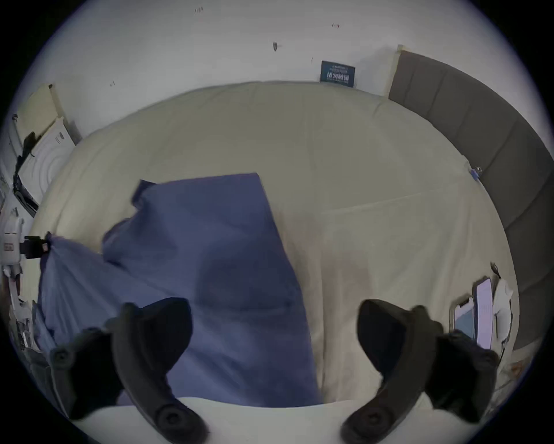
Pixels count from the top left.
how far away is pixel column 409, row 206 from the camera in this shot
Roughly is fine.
18 centimeters
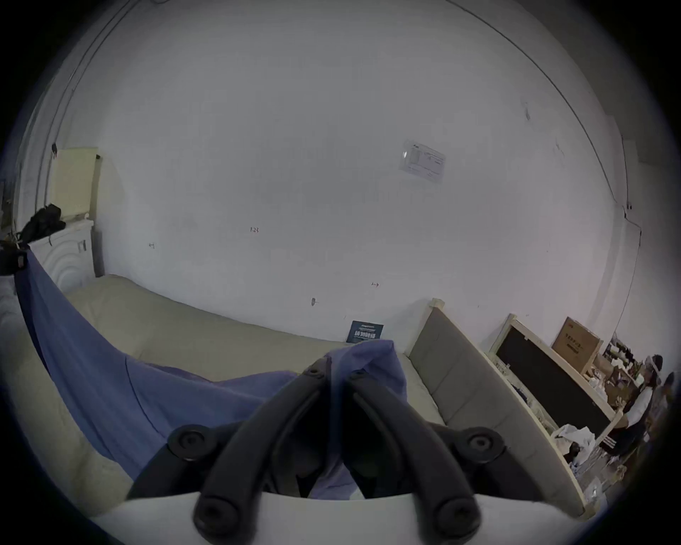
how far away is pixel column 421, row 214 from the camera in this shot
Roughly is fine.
88 centimeters
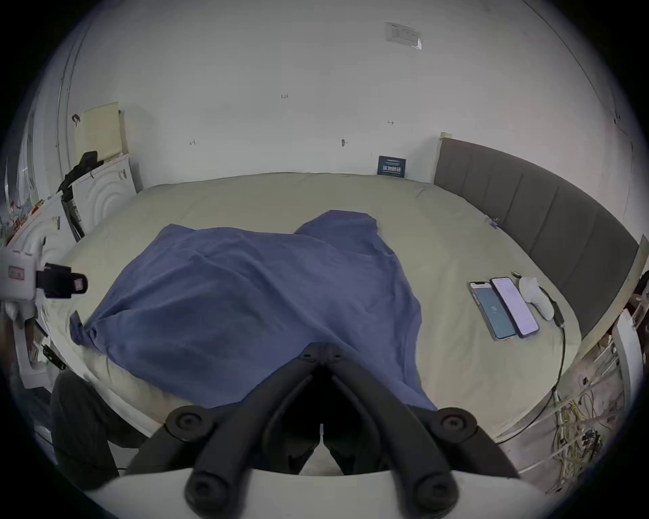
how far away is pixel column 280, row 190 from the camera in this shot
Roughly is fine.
73 centimeters
